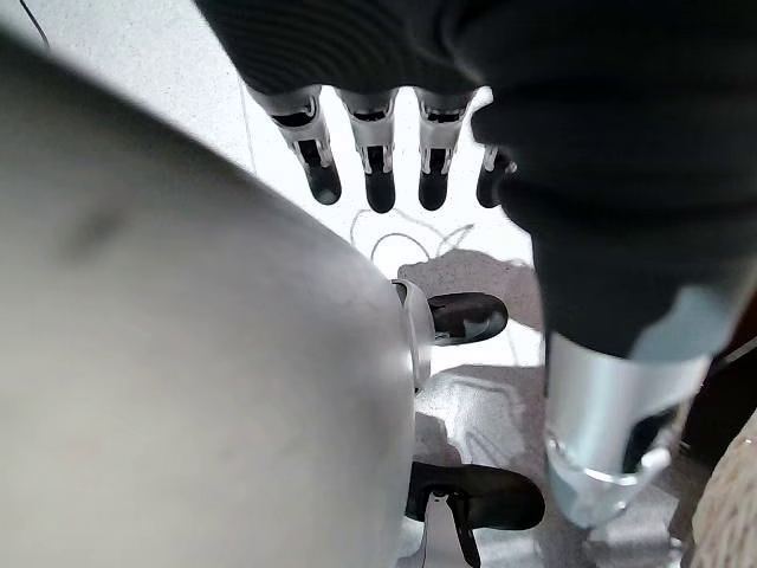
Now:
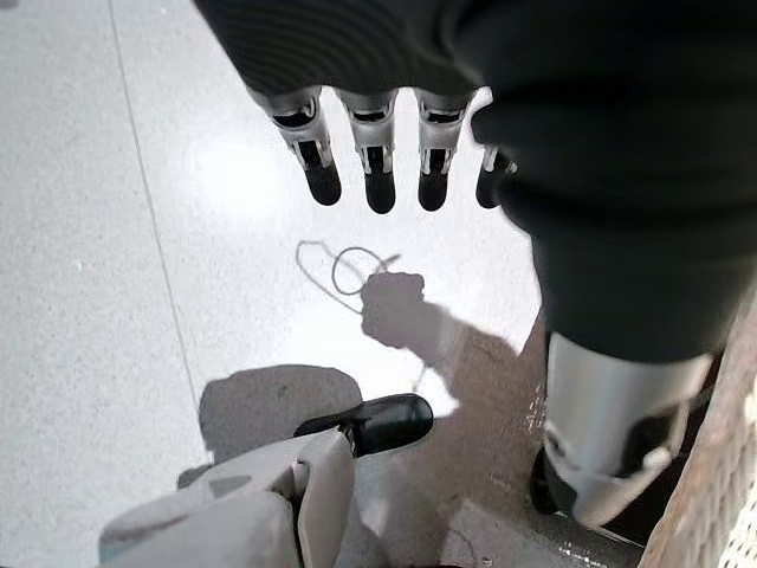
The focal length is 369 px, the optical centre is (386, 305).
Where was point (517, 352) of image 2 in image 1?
hidden
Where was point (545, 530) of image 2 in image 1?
hidden
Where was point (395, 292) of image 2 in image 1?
hidden
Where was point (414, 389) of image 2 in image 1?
[496, 290]
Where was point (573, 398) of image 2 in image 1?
on the gripper
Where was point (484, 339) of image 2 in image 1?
hidden
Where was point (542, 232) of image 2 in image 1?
on the gripper
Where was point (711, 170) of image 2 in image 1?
on the gripper
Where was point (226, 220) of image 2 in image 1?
hidden
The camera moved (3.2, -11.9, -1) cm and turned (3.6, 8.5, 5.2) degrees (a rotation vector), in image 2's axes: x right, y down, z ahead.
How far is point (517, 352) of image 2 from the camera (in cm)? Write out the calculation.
Same point in image 1: hidden, so can't triangulate
Depth by eye ≈ 54.2 cm
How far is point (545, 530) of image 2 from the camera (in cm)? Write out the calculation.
Same point in image 1: hidden, so can't triangulate
Depth by eye ≈ 51.1 cm
